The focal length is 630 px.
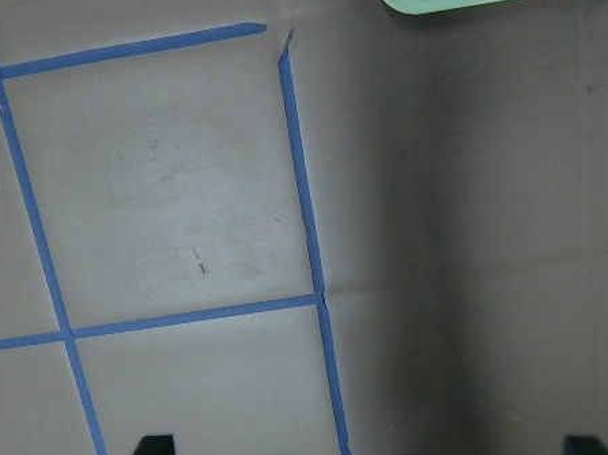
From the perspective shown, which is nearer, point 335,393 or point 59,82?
point 59,82

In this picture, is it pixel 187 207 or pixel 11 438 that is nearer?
pixel 187 207

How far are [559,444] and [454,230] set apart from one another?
24.3 centimetres

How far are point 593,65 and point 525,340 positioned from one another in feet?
0.811

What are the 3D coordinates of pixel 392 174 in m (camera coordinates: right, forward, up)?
(0.077, 0.547, 0.046)

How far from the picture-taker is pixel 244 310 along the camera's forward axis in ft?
1.904

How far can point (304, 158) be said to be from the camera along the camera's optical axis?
21.51 inches

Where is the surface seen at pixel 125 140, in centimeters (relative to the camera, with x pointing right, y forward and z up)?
(-15.4, 54.7, 7.5)

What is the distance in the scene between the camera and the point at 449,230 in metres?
0.557

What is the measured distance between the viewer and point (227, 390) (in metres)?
0.600

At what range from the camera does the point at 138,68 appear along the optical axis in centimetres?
53.3

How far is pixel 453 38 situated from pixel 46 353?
46.6cm

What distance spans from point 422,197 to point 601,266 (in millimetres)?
174

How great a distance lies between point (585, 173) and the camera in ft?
1.775

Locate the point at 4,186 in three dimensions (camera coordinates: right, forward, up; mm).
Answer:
(-265, 560, 36)

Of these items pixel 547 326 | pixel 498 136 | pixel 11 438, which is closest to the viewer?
pixel 498 136

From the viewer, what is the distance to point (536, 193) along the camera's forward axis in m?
0.547

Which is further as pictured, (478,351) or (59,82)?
(478,351)

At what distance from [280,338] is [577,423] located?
296 millimetres

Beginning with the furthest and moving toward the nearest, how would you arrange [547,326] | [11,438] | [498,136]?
1. [11,438]
2. [547,326]
3. [498,136]

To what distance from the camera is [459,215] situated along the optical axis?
554mm

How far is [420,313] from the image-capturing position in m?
0.576

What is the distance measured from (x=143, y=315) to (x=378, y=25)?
332 millimetres
